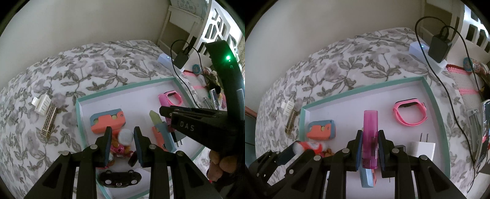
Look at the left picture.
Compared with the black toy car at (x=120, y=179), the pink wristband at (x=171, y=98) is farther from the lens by 127 millimetres.
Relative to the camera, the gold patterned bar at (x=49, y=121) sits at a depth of 168 millimetres.
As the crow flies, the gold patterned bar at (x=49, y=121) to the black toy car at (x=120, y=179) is 193 millimetres.
